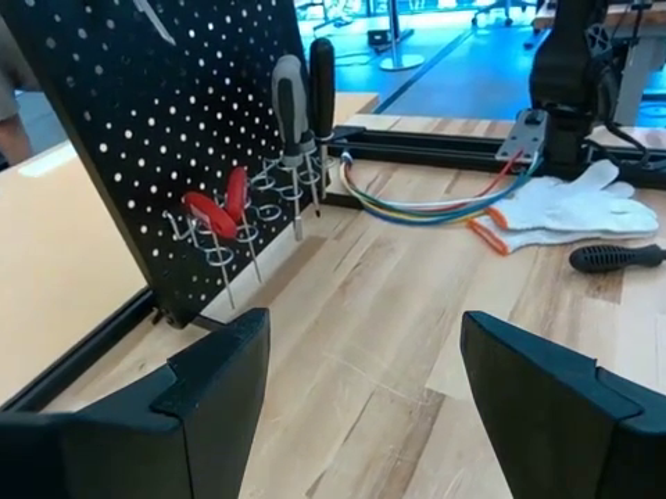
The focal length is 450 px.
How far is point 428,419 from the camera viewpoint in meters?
0.356

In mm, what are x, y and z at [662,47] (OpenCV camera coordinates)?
(1284, -788, 1759)

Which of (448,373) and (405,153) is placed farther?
(405,153)

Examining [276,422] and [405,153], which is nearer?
[276,422]

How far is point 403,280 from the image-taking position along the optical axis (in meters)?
0.494

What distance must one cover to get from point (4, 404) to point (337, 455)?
321 mm

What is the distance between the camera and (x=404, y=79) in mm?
3513

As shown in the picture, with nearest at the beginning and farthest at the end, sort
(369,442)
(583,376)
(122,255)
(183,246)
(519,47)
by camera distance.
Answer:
(583,376) → (369,442) → (183,246) → (122,255) → (519,47)

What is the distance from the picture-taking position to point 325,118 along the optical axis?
0.514 m

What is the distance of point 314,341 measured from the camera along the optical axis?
1.452 feet

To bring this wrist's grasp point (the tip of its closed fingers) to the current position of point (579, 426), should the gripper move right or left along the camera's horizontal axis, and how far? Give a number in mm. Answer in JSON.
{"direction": "right", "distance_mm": 27}

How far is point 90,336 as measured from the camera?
47.8cm

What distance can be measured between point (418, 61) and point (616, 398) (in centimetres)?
412.8

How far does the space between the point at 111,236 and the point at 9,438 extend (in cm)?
73.3

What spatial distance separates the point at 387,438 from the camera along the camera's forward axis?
1.142 feet

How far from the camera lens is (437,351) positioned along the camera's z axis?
0.409 metres

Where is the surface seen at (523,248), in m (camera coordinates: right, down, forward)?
(0.212, -0.001, 0.502)

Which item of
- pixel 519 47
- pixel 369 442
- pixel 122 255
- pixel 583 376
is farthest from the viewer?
pixel 519 47

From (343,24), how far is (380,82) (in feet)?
6.208

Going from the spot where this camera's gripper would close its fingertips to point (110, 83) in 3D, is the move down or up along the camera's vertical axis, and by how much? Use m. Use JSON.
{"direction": "up", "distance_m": 0.148}

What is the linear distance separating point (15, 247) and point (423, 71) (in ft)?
11.275

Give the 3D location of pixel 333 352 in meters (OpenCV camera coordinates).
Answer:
(0.000, 0.098, 0.427)

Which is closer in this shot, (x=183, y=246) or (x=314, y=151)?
(x=183, y=246)

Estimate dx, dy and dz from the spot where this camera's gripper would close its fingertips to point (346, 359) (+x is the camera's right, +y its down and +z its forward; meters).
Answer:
(0.004, 0.083, 0.309)

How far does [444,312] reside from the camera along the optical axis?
446 millimetres

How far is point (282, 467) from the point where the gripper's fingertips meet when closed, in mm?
280

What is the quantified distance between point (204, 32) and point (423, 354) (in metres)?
0.351
